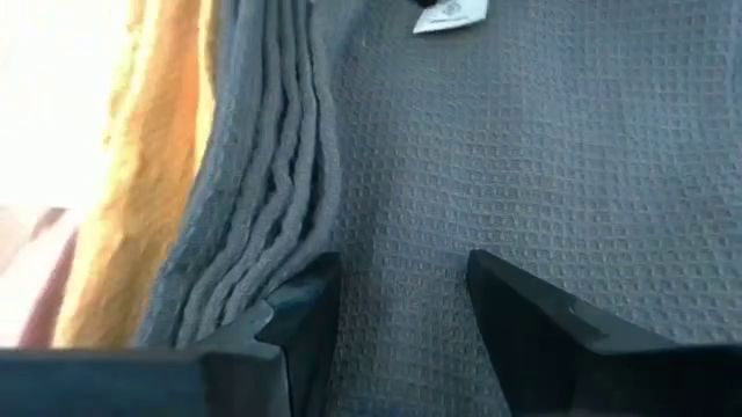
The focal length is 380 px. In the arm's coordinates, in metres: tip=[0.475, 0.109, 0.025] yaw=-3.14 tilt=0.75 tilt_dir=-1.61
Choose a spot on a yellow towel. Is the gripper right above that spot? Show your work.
Yellow towel: pixel (158, 129)
Going straight down, the gripper lands at: (406, 274)
Offset right in the image ≈ -0.077 m
Offset up in the image ≈ 0.042 m
Image right, in the arm's axes = (cos(yaw), sin(yaw)) = (cos(-3.14), sin(-3.14)) = (-1.000, -0.002)
Image up, in the arm's axes = (-sin(yaw), cos(yaw)) = (0.002, -1.000)
Move = offset right × image right + offset up × image up = -0.077 × (-1.000, -0.002) + 0.042 × (0.002, -1.000) = (0.077, -0.042) m
Goal = tip + move = (0.475, 0.109) + (0.077, -0.042) = (0.552, 0.067) m
Distance to move = √(0.077² + (-0.042)²) = 0.088 m
Lined up (within 0.02 m)? 0.088 ≥ 0.02, so no
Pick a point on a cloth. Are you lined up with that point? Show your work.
Cloth: pixel (539, 125)
Going straight down, the gripper lands at: (406, 274)
Offset right in the image ≈ 0.044 m
Offset up in the image ≈ 0.048 m
Image right, in the arm's axes = (cos(yaw), sin(yaw)) = (cos(-3.14), sin(-3.14)) = (-1.000, -0.002)
Image up, in the arm's axes = (-sin(yaw), cos(yaw)) = (0.002, -1.000)
Move = offset right × image right + offset up × image up = 0.044 × (-1.000, -0.002) + 0.048 × (0.002, -1.000) = (-0.044, -0.048) m
Goal = tip + move = (0.475, 0.109) + (-0.044, -0.048) = (0.431, 0.061) m
Distance to move = √((-0.044)² + (-0.048)²) = 0.065 m
Lined up (within 0.02 m)? 0.065 ≥ 0.02, so no
